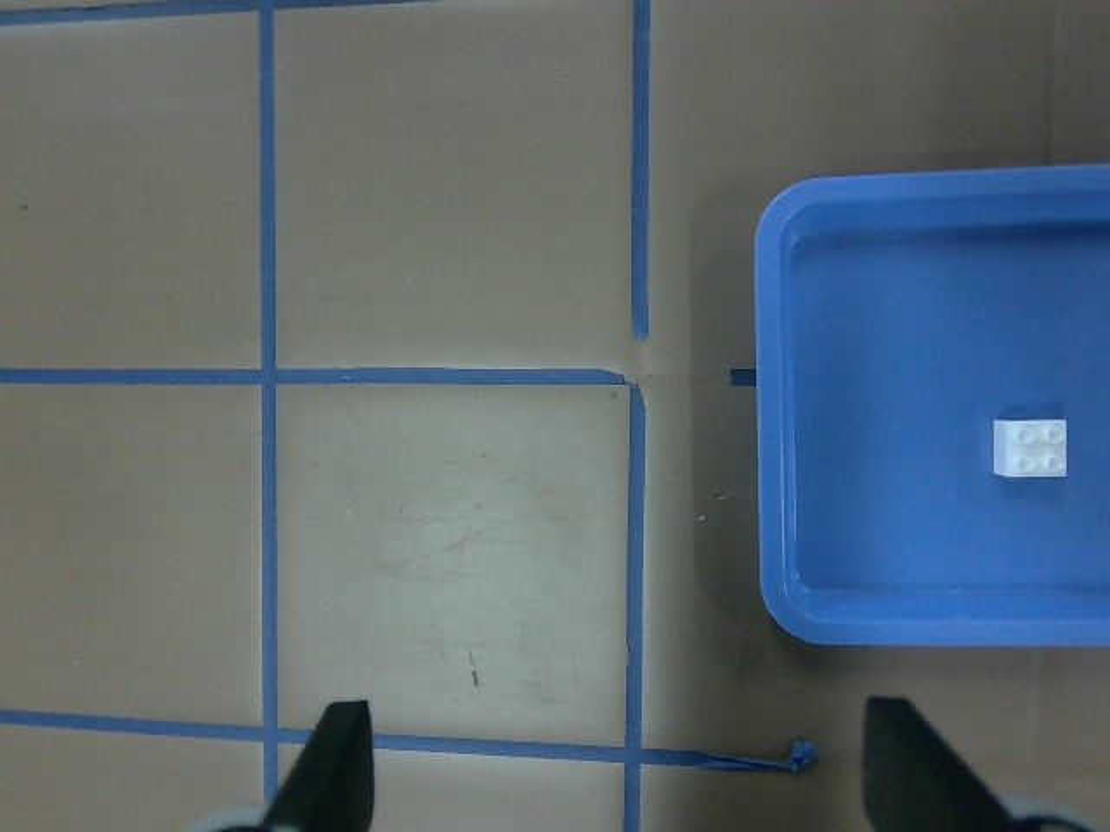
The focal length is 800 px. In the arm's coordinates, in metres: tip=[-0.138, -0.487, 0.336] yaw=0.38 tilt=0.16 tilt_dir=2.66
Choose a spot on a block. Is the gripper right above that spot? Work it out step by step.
Block: at (1031, 446)
Spot straight below the gripper: (641, 513)
Gap right in the picture ≈ 0.220 m
Gap up in the picture ≈ 0.039 m
Picture right, in the arm's axes = (cos(yaw), sin(yaw)) = (cos(0.38), sin(0.38)) = (0.929, 0.371)
Picture up, in the arm's axes = (-sin(yaw), cos(yaw)) = (-0.371, 0.929)
Move = gap right × picture right + gap up × picture up = 0.220 × (0.929, 0.371) + 0.039 × (-0.371, 0.929) = (0.190, 0.118) m
Target = tip + move = (-0.138, -0.487) + (0.190, 0.118) = (0.052, -0.369) m
Length of the move = √(0.190² + 0.118²) = 0.224 m
Lined up (within 0.02 m)? 0.224 ≥ 0.02, so no
